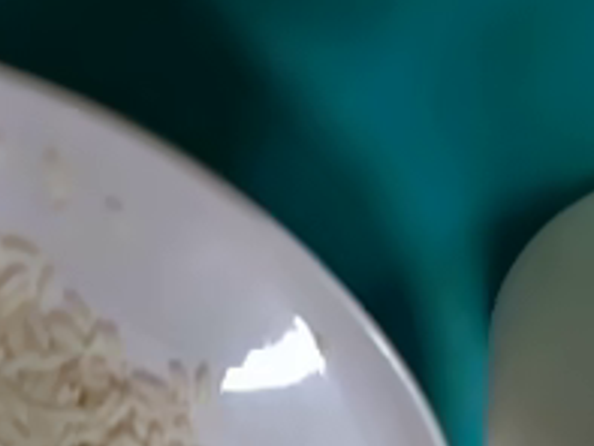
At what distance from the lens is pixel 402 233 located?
0.488 feet

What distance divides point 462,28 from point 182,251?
1.99 inches

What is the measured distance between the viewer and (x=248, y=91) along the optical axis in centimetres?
14.0

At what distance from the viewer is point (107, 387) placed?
0.154 metres

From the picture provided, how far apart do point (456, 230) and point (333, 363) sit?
0.091 feet

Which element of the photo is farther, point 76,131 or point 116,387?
point 116,387

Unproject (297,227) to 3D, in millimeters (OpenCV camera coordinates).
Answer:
(0, 1, 149)

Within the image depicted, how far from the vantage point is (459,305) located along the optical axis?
153 mm

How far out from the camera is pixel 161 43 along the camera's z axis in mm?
138

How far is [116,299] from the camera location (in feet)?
0.488

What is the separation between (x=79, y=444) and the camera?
158 mm

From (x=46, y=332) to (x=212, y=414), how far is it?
0.027 metres

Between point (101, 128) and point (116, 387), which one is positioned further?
point (116, 387)

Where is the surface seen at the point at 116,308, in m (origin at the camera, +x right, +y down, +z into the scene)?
(-0.026, 0.013, 0.149)

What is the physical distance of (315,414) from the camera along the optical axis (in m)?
0.156

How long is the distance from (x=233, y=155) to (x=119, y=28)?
0.075 ft

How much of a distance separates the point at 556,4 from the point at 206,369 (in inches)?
2.93

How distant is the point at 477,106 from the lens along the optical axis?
0.139 meters

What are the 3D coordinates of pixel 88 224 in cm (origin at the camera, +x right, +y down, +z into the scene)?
(-2.8, 0.0, 14.3)
